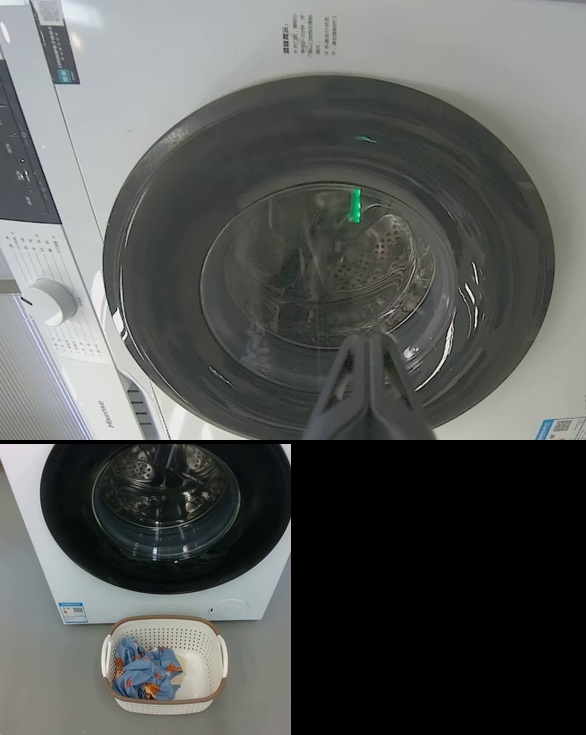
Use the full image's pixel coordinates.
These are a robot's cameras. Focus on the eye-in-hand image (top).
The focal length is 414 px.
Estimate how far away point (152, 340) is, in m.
0.449
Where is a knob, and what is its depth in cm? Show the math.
Location: (49, 300)
Endpoints: (36, 279), (62, 321)
Span in the image = sqrt((62 - 36)^2 + (321 - 279)^2) = 49 px
Physical span: about 5.2 cm
Distance = focal length * physical span / span in the image = 414 * 5.2 / 49 = 43.9 cm
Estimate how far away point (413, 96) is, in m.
0.310
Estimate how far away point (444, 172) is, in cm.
36.6
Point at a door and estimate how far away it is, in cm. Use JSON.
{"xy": [492, 228], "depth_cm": 39.3}
